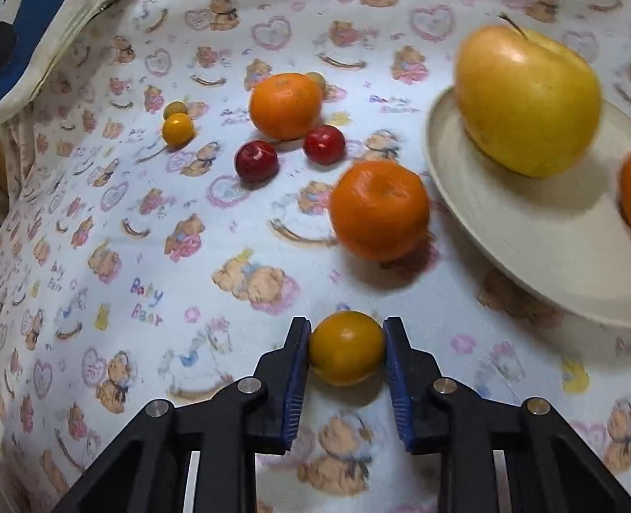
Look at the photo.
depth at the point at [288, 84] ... 7.0 in
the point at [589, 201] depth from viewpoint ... 4.9 in
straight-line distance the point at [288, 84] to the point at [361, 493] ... 8.8 in
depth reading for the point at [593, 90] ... 3.4 in
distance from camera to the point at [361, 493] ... 3.8 in
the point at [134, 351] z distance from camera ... 5.9 in
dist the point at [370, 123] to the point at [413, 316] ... 5.3 in
